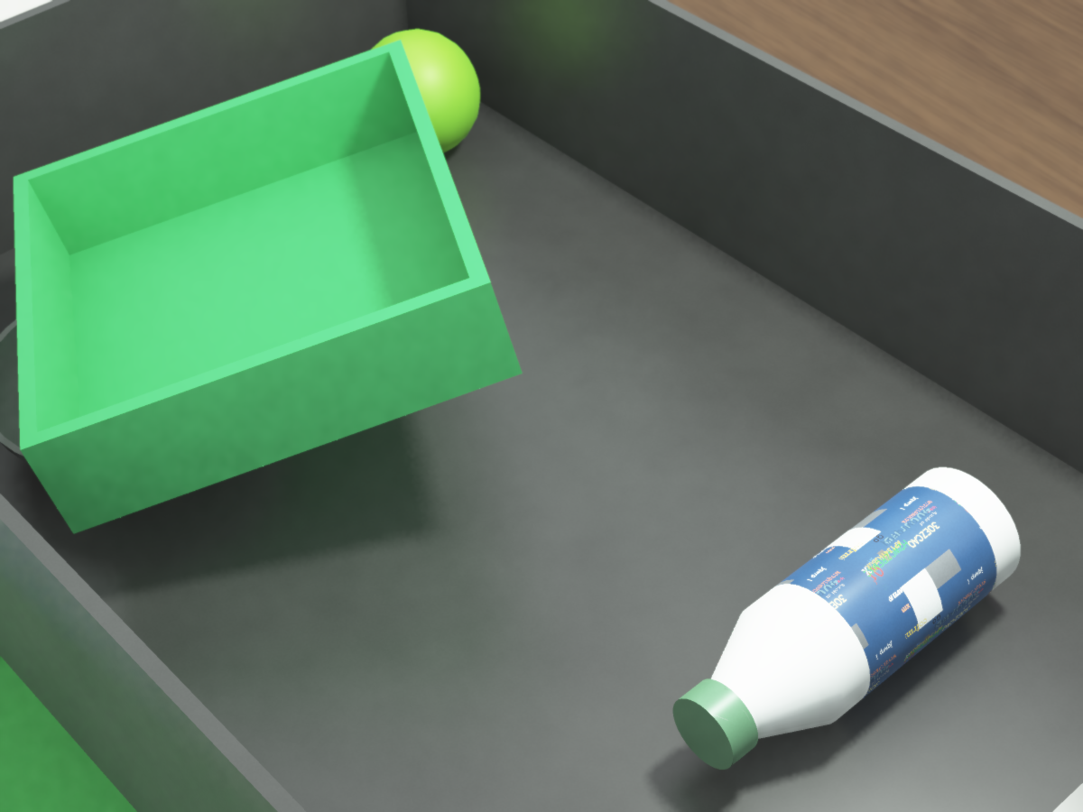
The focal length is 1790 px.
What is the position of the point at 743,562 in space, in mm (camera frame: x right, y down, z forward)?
(83, 64, 735)

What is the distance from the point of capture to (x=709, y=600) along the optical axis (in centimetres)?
72.0

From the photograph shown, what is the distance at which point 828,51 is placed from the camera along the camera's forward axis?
2.098 meters

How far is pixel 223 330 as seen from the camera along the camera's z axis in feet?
2.499

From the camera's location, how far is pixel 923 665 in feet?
2.277

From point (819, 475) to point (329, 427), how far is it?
0.714 ft

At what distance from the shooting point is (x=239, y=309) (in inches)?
30.29

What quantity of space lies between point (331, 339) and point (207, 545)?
0.430 ft

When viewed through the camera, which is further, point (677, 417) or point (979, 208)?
point (677, 417)

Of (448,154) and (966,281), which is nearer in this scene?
(966,281)

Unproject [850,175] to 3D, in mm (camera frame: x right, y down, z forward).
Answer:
(137, -102, 790)

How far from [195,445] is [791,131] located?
308 mm

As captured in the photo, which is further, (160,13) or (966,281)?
(160,13)

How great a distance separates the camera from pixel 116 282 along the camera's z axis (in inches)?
31.77

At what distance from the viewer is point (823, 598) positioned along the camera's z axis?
65.1 centimetres

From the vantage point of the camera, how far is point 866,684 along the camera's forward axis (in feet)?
2.143

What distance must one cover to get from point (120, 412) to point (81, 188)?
18.5 cm
